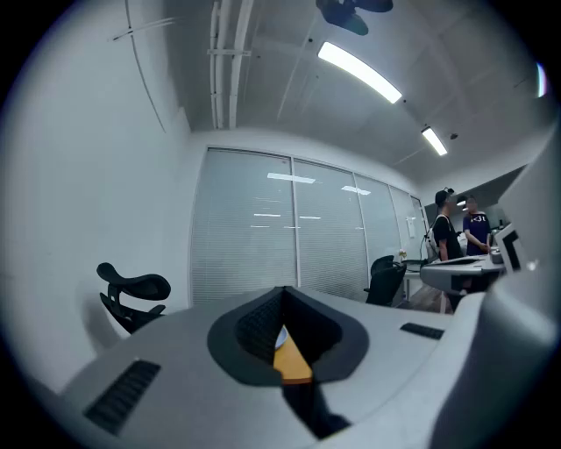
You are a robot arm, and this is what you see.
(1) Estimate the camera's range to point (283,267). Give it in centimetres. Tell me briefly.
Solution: Estimated at 132 centimeters.
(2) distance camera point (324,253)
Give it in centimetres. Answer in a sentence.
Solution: It's about 146 centimeters away.
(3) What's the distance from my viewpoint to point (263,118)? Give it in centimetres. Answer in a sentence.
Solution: The camera is 166 centimeters from point (263,118).
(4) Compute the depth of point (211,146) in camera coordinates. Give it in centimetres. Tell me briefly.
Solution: Approximately 134 centimeters.
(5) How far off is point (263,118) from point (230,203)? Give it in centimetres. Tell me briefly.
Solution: approx 142 centimeters
